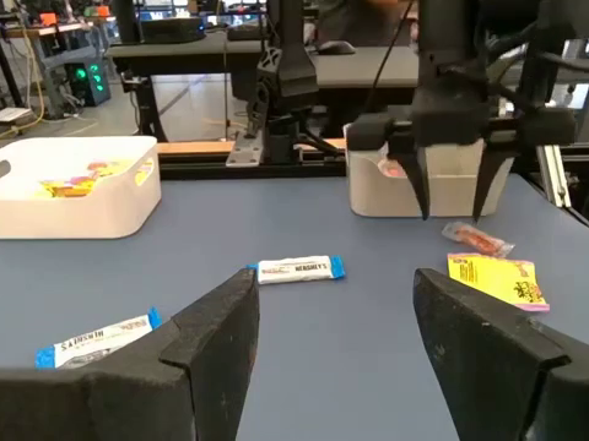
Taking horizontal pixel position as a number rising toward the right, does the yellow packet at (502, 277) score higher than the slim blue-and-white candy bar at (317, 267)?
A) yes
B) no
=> A
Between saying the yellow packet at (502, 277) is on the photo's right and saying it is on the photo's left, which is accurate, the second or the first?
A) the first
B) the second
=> A
